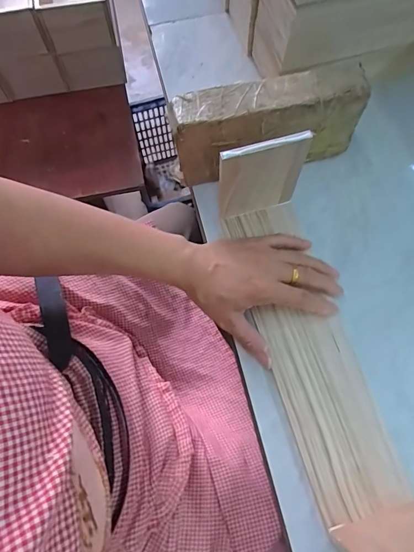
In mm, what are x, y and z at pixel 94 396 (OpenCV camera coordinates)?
(-106, 113, 352)

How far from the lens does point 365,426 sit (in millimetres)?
366

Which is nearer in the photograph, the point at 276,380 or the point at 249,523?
the point at 276,380

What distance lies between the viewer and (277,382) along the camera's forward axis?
0.37m

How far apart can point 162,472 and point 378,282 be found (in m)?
0.32

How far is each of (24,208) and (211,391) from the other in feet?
1.20

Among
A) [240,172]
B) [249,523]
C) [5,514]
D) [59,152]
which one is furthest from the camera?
[59,152]

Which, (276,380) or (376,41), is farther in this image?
(376,41)

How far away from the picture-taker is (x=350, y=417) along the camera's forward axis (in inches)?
14.51

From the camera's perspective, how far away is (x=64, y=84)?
826mm

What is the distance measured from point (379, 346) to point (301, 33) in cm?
34.9

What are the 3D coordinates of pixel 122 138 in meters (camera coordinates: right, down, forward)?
(-0.176, -0.288, 0.780)

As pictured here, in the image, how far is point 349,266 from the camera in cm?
43.1

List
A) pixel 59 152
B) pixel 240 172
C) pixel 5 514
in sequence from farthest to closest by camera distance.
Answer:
pixel 59 152, pixel 240 172, pixel 5 514

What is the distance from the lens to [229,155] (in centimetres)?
34.2

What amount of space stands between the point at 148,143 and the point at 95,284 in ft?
2.78

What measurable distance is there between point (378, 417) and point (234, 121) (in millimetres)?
330

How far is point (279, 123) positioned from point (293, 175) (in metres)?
0.06

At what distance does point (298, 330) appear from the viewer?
390 millimetres

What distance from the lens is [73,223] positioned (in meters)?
0.33

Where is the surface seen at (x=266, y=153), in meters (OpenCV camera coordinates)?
(0.056, -0.114, 0.348)

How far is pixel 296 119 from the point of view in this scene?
400 millimetres

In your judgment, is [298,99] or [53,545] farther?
[298,99]
